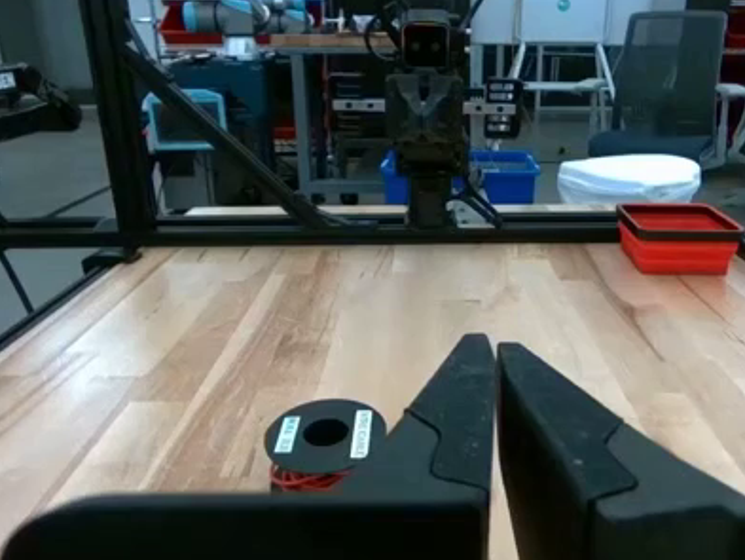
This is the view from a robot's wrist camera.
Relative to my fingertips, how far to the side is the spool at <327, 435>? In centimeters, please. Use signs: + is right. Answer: -7.4
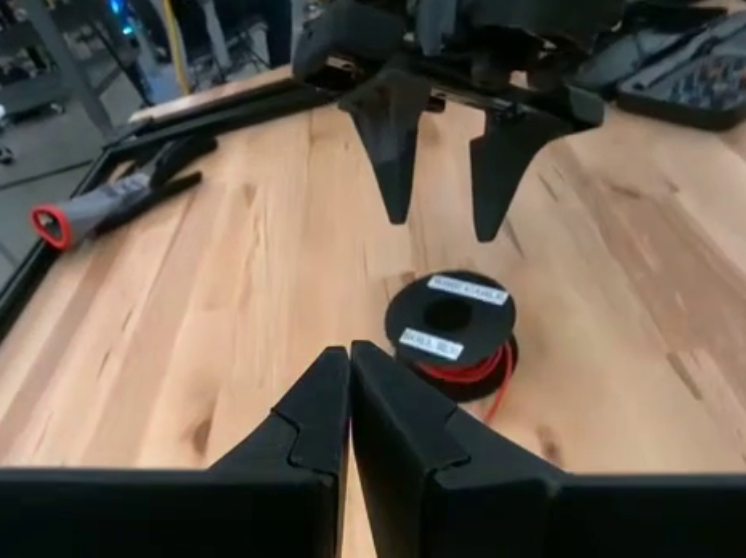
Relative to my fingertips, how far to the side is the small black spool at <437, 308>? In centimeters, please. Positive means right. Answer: 6.0
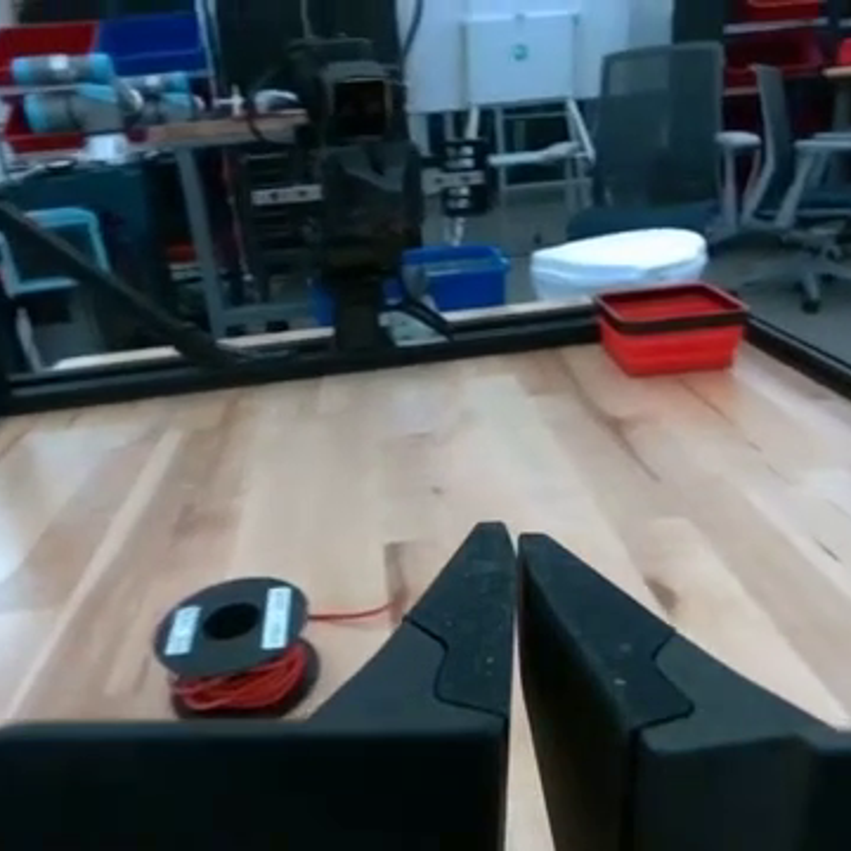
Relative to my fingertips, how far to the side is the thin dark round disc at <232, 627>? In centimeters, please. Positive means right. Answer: -10.5
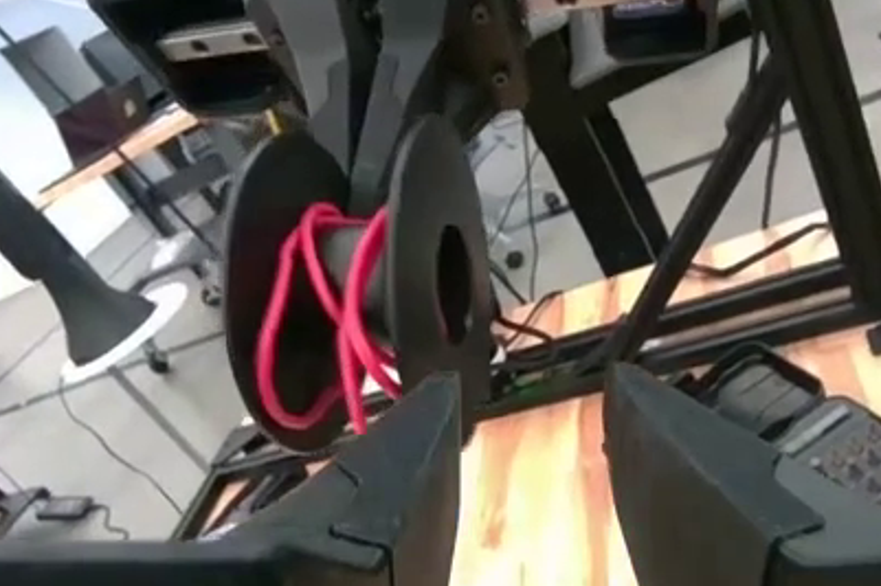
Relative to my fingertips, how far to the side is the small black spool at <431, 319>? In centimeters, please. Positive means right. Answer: -1.9
